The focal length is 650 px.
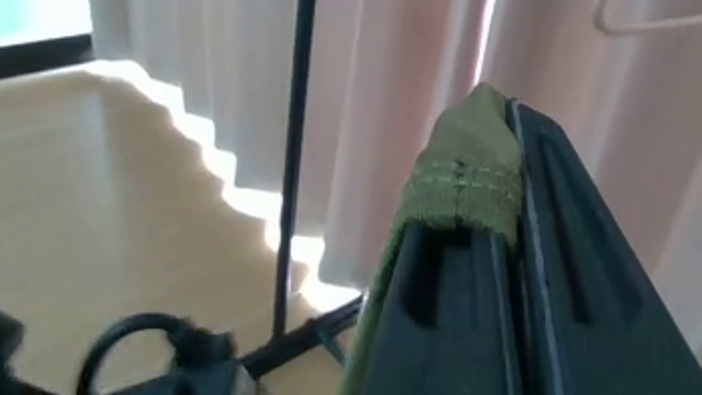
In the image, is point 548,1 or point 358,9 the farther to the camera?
point 358,9

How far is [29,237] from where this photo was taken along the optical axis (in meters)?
1.361

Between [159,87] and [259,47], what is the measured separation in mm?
418

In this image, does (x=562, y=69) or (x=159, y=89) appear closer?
(x=562, y=69)

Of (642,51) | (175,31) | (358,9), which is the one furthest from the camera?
(175,31)

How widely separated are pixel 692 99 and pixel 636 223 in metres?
0.166

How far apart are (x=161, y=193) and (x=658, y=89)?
1109 millimetres

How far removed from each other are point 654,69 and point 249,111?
0.796m

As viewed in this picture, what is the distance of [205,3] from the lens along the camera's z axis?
1.118 metres

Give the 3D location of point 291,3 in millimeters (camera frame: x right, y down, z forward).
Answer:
(-86, -290, 974)

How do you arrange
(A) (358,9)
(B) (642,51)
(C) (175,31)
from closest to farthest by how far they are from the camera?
(B) (642,51) → (A) (358,9) → (C) (175,31)

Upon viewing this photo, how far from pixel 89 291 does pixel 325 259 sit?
0.430m

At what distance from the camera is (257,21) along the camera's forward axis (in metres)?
1.083

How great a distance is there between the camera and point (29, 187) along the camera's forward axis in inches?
57.95

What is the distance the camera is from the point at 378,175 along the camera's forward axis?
3.268 feet

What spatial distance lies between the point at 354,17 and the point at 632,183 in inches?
18.73

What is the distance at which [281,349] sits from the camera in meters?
1.143

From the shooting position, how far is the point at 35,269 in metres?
1.299

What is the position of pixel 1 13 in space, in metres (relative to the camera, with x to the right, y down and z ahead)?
(-0.871, -0.468, 1.743)

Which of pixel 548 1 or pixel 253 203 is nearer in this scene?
pixel 548 1

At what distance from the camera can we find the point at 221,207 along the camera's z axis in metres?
1.426

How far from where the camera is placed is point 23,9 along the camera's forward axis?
1.760 meters

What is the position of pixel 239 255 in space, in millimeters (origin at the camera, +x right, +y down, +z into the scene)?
(-212, 111, 1329)
